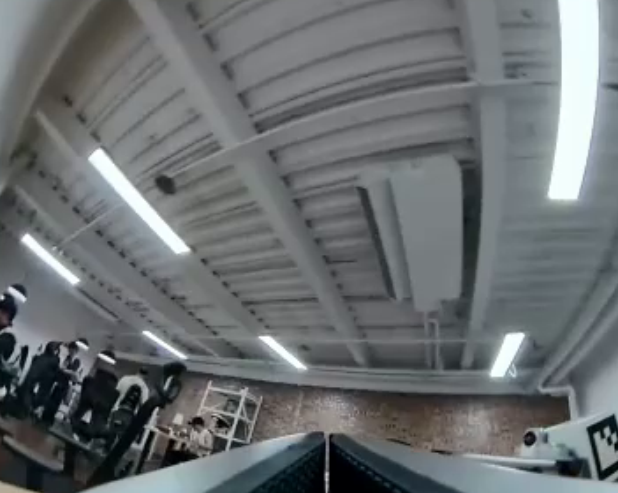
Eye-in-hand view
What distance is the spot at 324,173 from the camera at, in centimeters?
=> About 227.2 cm.
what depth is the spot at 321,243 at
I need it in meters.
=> About 2.829 m.
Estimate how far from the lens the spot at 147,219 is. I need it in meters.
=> About 2.242 m.
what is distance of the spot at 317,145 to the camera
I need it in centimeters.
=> About 211.3 cm.
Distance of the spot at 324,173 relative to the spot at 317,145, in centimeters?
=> About 25.2 cm.
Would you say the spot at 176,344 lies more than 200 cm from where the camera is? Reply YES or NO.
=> YES.
